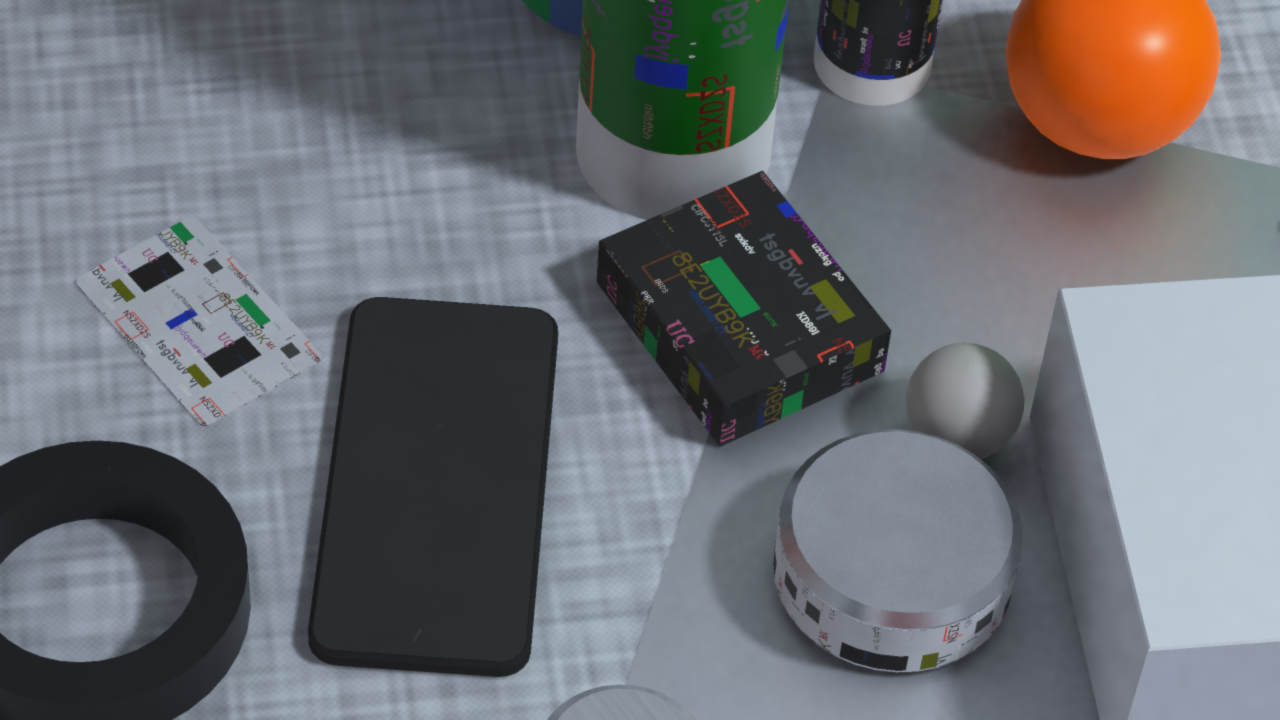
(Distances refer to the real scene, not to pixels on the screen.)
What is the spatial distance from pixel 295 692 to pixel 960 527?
0.24m

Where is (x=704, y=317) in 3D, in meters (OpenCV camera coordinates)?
(0.024, -0.016, 1.261)

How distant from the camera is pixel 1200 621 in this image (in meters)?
1.13

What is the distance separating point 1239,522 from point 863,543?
129mm

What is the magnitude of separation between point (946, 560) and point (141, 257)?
331 mm

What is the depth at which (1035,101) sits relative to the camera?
131.9 centimetres

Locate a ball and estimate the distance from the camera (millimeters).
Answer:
(966, 398), 1227 millimeters

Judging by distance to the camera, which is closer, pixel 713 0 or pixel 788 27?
pixel 713 0

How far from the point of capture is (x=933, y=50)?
1.36 m

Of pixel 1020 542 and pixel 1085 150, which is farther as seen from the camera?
pixel 1085 150

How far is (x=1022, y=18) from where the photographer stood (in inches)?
52.05

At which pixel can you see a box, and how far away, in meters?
(742, 307), 1.265 meters

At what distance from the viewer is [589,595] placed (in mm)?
1215

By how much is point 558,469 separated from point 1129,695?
0.23m

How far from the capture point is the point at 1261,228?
4.378 ft

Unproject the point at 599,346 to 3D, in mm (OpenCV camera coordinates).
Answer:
(-15, -5, 1284)

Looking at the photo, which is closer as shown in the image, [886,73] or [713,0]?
[713,0]

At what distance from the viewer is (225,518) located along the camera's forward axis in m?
1.20

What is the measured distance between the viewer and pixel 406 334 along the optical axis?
50.11 inches
